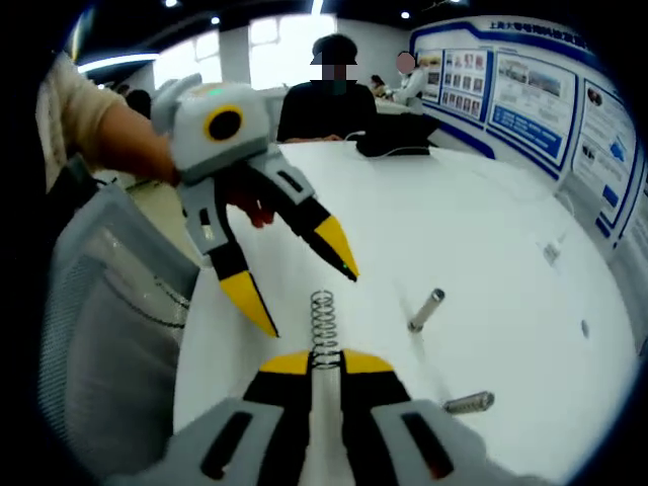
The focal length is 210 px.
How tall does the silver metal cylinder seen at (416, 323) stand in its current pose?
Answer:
As it sits, the silver metal cylinder seen at (416, 323) is 2.3 inches tall.
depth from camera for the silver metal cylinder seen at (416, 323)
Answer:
Measured from the camera, the silver metal cylinder seen at (416, 323) is 7.0 inches away.
